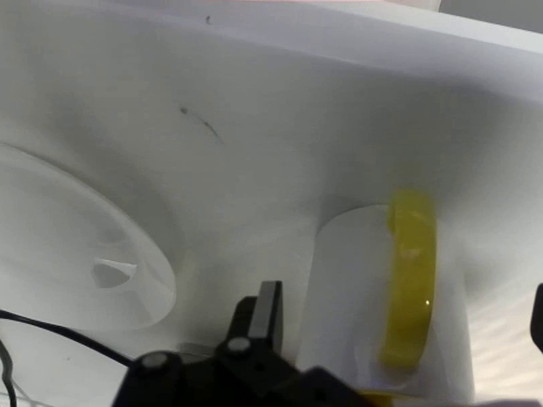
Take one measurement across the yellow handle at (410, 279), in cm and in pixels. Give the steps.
True span: about 1.5 cm
Endpoints: (391, 279), (434, 281)
Span in pixels = sqrt((434 - 391)^2 + (281 - 279)^2) = 43 px
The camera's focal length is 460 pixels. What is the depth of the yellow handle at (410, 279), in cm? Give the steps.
Distance = focal length * true span / span in pixels = 460 * 1.5 / 43 = 16.0 cm
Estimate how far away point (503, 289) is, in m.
0.27
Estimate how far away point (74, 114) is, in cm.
20.9
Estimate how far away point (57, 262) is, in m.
0.29
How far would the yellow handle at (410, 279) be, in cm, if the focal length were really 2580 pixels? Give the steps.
Distance = focal length * true span / span in pixels = 2580 * 1.5 / 43 = 90.0 cm
